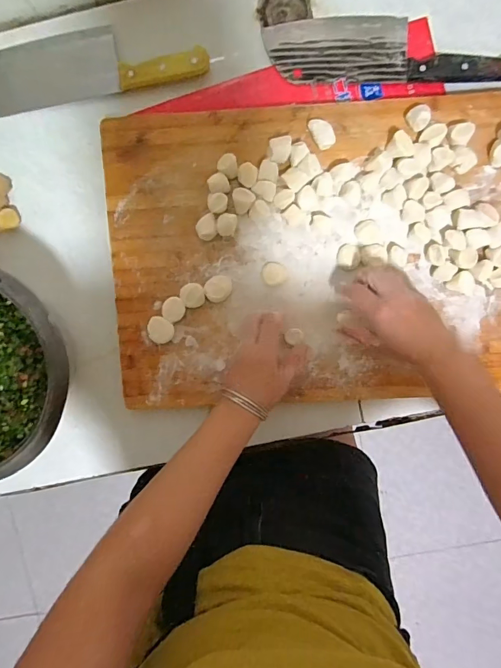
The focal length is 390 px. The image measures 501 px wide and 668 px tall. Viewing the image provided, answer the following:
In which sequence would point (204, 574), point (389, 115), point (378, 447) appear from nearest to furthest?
point (204, 574) → point (389, 115) → point (378, 447)

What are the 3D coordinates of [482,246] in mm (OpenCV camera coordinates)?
(281, -106, 485)

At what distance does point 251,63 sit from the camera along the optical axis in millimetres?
503

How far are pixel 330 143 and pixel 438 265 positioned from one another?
19.6 centimetres

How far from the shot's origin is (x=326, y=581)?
0.399m

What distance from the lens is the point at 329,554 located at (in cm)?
55.1

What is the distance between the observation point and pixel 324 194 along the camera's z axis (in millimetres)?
482

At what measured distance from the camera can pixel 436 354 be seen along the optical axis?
0.401 metres

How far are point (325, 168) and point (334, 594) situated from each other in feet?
1.541

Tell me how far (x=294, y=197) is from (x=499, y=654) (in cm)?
155.7

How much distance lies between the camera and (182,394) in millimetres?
528

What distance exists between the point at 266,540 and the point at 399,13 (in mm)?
719

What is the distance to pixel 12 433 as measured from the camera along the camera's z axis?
1.536 feet

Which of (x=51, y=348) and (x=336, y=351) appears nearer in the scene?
(x=51, y=348)

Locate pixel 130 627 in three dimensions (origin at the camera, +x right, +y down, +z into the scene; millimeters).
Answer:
(-91, 222, 297)

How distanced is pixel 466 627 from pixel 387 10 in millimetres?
1655

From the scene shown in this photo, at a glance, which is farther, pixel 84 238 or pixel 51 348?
pixel 84 238

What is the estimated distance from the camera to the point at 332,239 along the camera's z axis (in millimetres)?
501

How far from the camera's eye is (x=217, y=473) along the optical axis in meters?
0.395

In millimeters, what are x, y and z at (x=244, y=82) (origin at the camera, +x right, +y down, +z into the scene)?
(-7, -317, 497)

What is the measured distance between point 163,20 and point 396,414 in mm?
599

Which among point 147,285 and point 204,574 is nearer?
point 204,574

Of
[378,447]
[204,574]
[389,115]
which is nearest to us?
[204,574]
